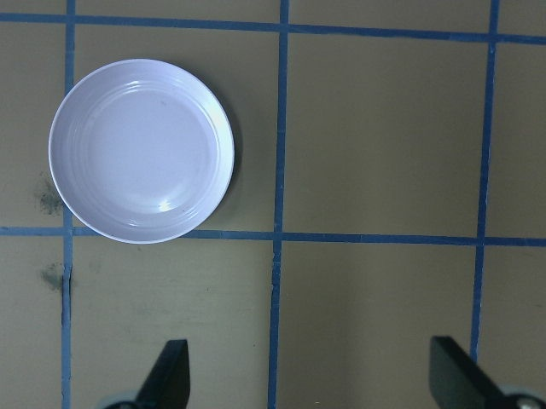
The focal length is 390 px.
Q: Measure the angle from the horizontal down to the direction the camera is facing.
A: around 87°
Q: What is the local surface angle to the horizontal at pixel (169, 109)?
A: around 3°
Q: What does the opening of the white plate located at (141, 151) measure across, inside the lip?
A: around 19.0 centimeters
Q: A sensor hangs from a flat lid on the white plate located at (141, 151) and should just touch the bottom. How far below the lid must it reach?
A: around 2.2 centimeters
